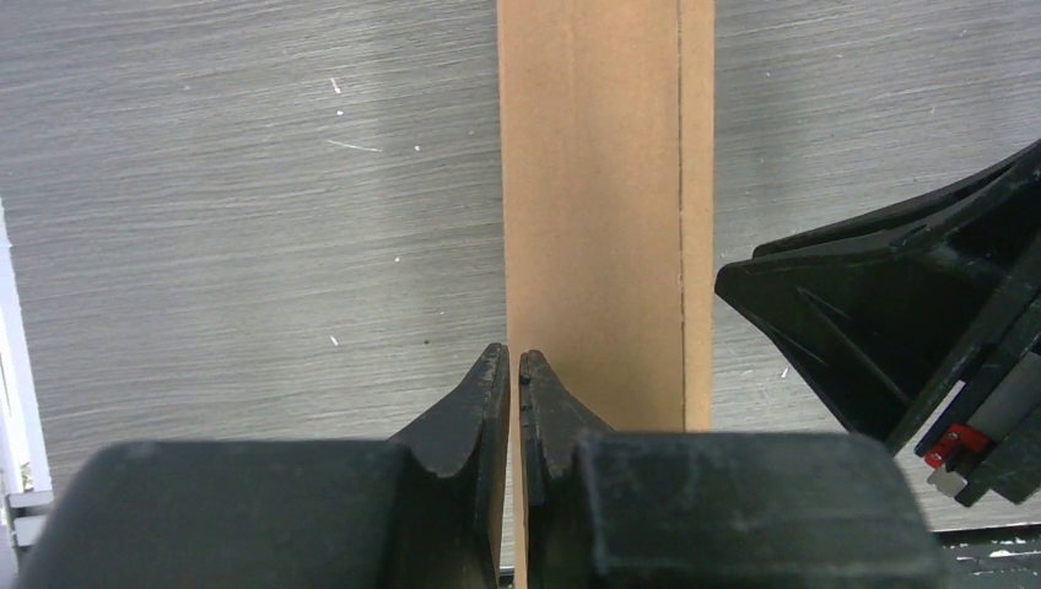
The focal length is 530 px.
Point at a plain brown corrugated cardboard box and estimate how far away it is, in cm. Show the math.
Position in the image: (605, 60)
Opposite edges: (505, 215), (711, 215)
Size in the image = 711 - 505 = 206 px
Real size ≈ 5.8 cm
Distance = focal length · real size / size in the image = 530 · 5.8 / 206 = 14.9 cm
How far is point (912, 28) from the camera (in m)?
0.321
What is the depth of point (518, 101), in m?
0.152
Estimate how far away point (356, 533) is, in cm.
3.2
